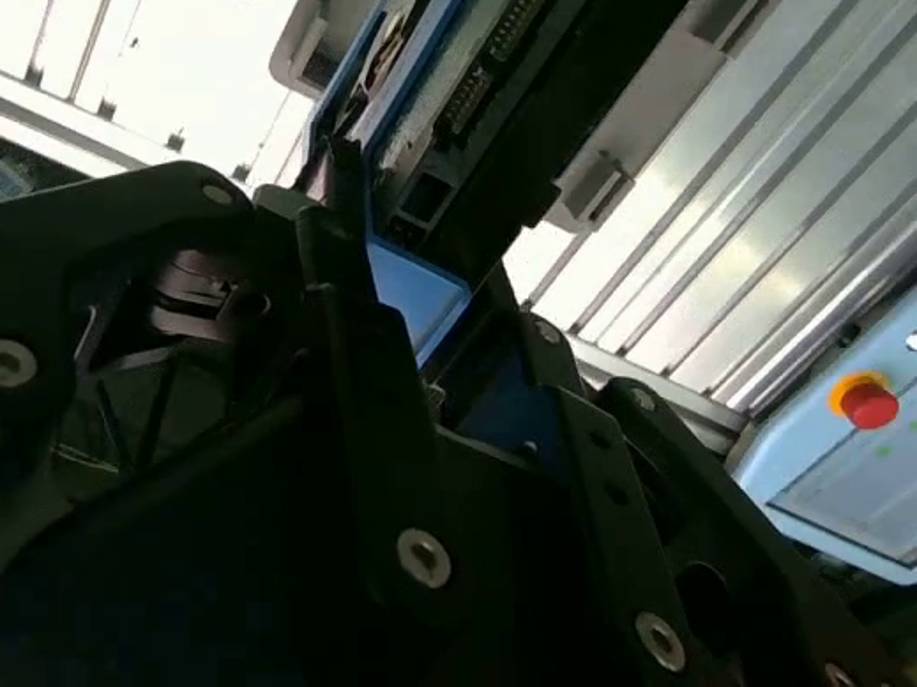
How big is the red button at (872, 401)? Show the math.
Physical size ≈ 2.8 cm
Endpoints: (852, 422), (884, 390)
Size in the image = √((884 − 852)² + (422 − 390)²) = 45 px
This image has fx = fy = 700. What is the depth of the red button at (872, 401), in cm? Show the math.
Depth = focal length × physical size ÷ size in the image = 700 × 2.8 ÷ 45 = 43.6 cm
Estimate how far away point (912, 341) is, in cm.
42.8
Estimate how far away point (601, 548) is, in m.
0.08
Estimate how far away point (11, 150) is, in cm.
124.6
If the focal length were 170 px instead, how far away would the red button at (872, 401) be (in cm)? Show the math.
Depth = focal length × physical size ÷ size in the image = 170 × 2.8 ÷ 45 = 10.6 cm
